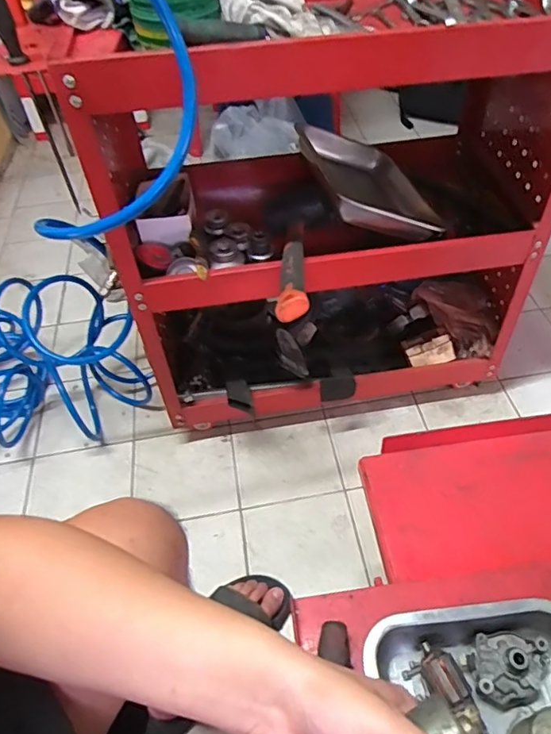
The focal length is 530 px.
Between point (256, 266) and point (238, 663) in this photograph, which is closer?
point (238, 663)

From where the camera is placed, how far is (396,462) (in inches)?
25.81

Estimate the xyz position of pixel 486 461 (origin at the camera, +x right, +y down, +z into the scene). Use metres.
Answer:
(0.268, 0.120, 0.648)

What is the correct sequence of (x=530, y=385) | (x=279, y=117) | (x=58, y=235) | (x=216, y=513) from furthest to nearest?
1. (x=279, y=117)
2. (x=530, y=385)
3. (x=216, y=513)
4. (x=58, y=235)

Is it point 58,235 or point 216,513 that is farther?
point 216,513

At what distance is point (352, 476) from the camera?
1.00 metres

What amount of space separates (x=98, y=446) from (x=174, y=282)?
1.489ft

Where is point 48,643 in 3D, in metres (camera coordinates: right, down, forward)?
(-0.137, 0.169, 0.328)

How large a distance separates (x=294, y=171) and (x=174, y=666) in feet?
3.07

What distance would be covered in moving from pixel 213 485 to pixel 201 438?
0.372 ft

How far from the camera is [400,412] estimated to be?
109.0 centimetres

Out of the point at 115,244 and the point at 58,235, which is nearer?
the point at 58,235

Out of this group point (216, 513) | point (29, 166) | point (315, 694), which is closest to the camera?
point (315, 694)

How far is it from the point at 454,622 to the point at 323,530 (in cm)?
45.1

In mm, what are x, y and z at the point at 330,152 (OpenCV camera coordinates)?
(107, -399, 1002)

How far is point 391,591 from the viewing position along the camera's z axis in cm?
53.8

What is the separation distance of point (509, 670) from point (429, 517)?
0.18 metres

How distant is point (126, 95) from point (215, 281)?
272 millimetres

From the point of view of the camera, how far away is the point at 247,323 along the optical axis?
1105 mm

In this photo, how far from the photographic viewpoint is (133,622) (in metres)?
0.33

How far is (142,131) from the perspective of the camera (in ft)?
6.69

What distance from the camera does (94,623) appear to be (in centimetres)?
32.7

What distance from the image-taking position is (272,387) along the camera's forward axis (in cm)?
102.3
